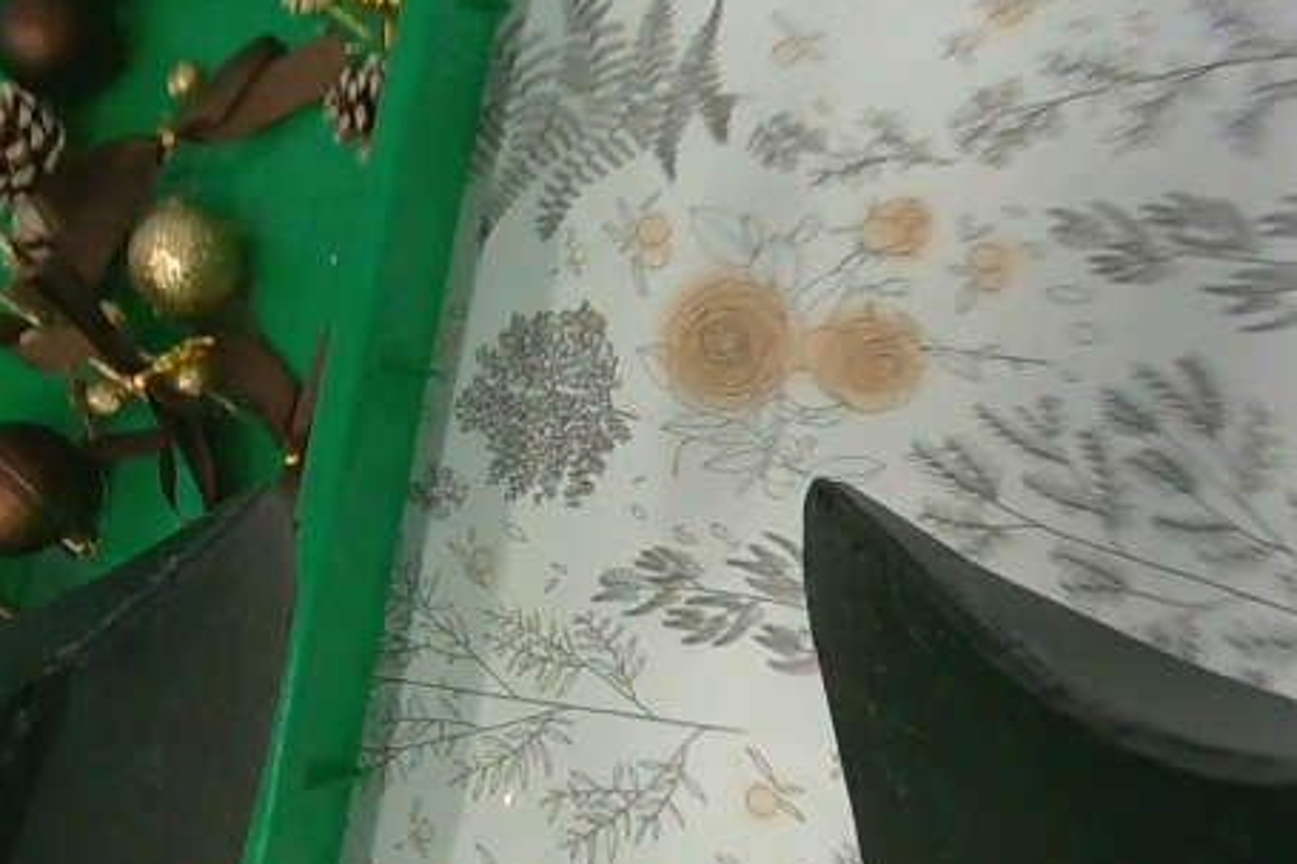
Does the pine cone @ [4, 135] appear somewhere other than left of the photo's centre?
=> no
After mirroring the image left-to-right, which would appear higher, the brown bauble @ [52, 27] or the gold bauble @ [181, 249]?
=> the brown bauble
